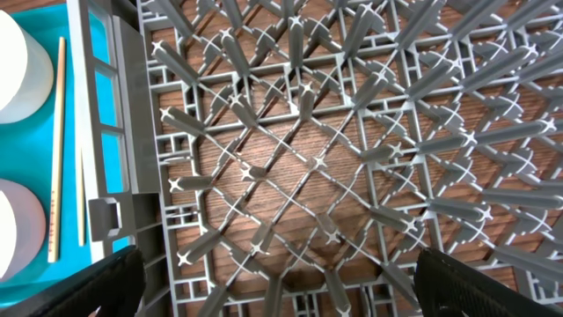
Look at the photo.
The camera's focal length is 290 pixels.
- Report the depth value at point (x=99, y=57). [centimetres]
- 30.4cm.
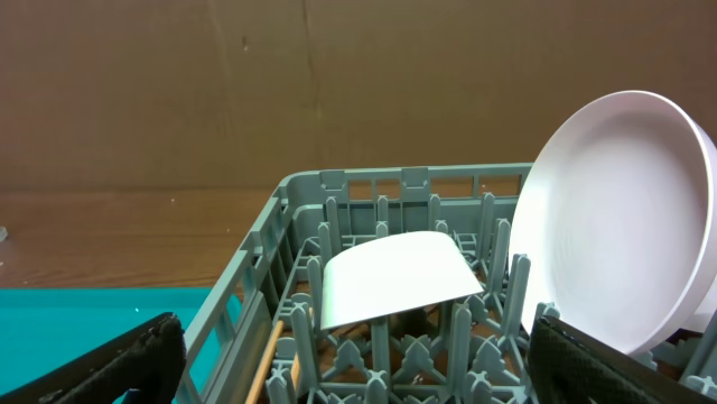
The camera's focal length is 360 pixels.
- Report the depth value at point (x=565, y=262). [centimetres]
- 29.5cm.
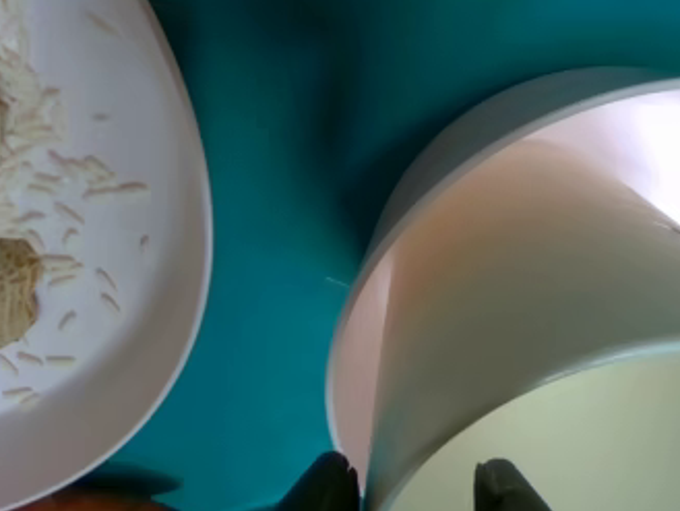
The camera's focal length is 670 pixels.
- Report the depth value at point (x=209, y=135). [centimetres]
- 14.9cm.
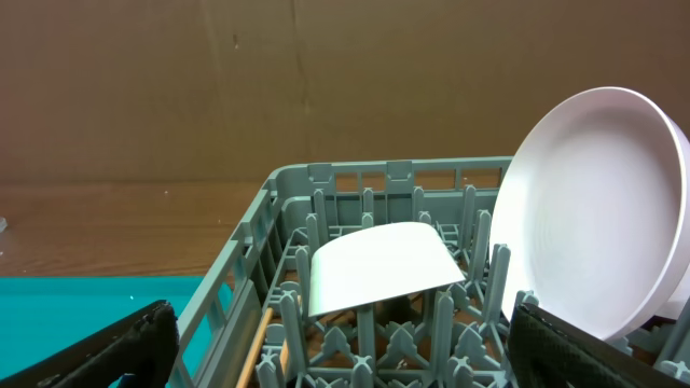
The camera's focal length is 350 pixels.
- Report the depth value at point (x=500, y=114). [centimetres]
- 57.0cm.
